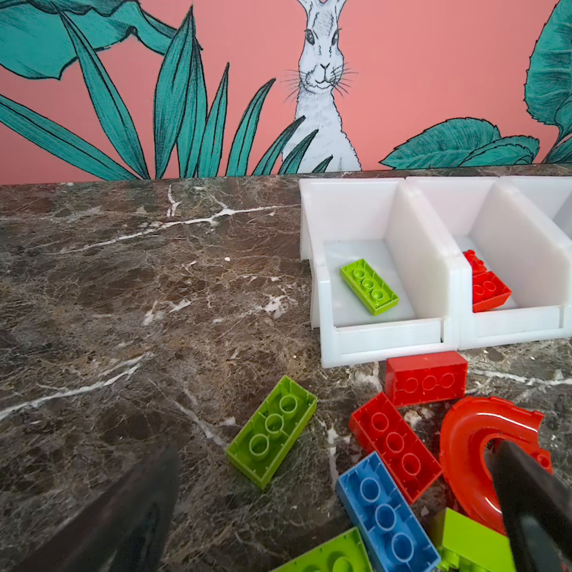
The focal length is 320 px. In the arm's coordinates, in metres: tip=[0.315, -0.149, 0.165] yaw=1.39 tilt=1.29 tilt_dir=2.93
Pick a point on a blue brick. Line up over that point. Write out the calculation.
Blue brick: pixel (384, 515)
Going straight down, the gripper lands at: (304, 554)
Gap right in the image ≈ 0.050 m
Gap up in the image ≈ 0.017 m
Image right, in the arm's axes = (cos(yaw), sin(yaw)) = (cos(1.39), sin(1.39)) = (0.180, 0.984)
Image up, in the arm's axes = (-sin(yaw), cos(yaw)) = (-0.984, 0.180)
Move = gap right × image right + gap up × image up = 0.050 × (0.180, 0.984) + 0.017 × (-0.984, 0.180) = (-0.008, 0.052) m
New position = tip + move = (0.315, -0.149) + (-0.008, 0.052) = (0.307, -0.097) m
Length of the move = √((-0.008)² + 0.052²) = 0.053 m
Lined up before moving (within 0.02 m)? 0.053 ≥ 0.02, so no
